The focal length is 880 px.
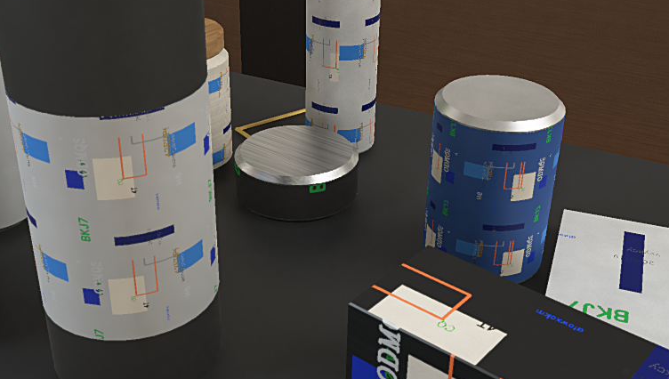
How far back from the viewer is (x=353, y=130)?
2.137ft

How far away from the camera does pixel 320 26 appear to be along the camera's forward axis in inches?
24.21

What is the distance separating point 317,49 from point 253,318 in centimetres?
22.0

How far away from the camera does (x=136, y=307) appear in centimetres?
40.6

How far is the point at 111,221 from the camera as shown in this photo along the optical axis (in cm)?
38.2

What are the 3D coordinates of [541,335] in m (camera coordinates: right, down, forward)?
(0.089, 0.063, 0.374)

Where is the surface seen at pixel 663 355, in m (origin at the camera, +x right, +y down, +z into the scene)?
(0.137, 0.069, 0.364)

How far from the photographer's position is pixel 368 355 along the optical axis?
397 mm

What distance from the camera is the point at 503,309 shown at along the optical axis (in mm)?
390

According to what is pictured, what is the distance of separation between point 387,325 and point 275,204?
0.21 m

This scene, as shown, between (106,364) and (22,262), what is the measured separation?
0.15 m

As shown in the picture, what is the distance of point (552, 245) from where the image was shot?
1.856 feet

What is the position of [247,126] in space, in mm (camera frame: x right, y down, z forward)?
(-70, -50, 704)

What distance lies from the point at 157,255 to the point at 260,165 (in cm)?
18.9

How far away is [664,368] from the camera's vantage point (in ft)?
1.17

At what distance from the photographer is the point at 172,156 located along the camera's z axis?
380 mm
